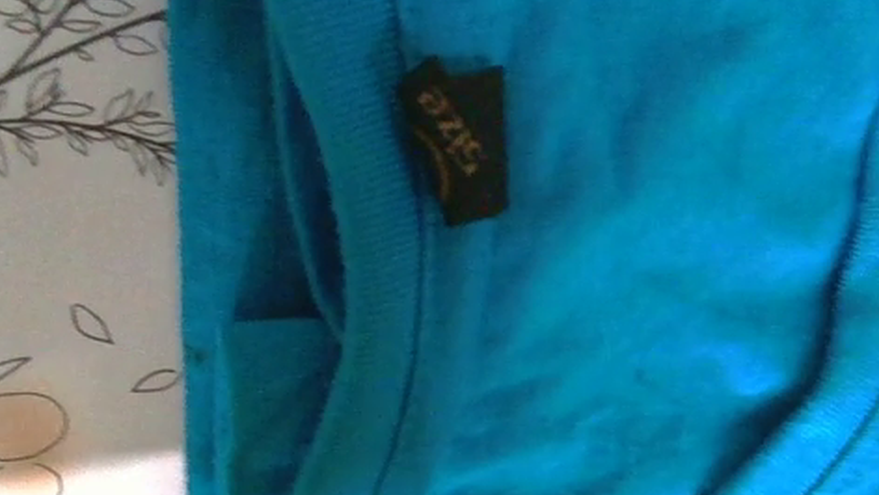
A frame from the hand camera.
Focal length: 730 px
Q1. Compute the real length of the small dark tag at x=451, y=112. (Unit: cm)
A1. I make the small dark tag at x=451, y=112 about 1.9 cm.

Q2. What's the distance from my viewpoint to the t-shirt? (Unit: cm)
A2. 12.6 cm, roughly.

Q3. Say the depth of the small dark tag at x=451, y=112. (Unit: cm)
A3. The camera is 9.1 cm from the small dark tag at x=451, y=112.

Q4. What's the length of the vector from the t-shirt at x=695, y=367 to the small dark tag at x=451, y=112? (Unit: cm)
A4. Close to 6.8 cm.

